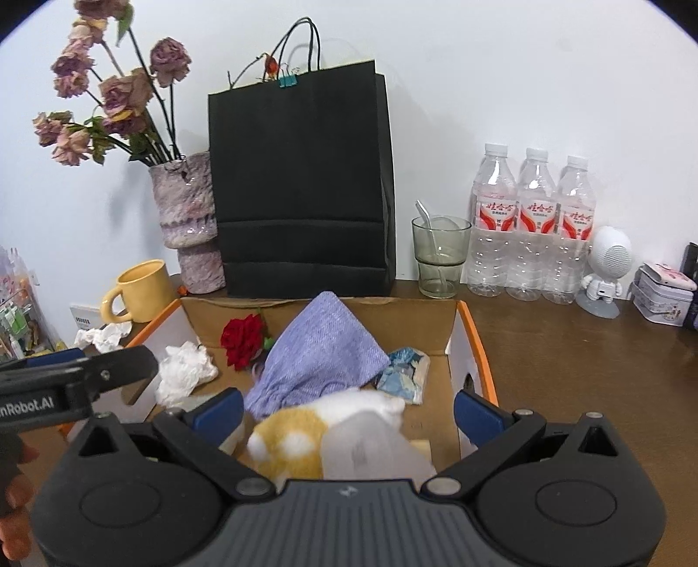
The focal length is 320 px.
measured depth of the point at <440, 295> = 46.3 cm
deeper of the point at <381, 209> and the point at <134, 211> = the point at <134, 211>
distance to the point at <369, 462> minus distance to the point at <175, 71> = -13.8 cm
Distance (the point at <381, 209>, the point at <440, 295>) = 16.3 cm
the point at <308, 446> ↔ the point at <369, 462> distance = 5.7 cm
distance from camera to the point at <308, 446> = 19.5 cm
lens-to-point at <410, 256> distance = 51.5 cm
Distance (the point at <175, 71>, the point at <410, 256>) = 45.7 cm
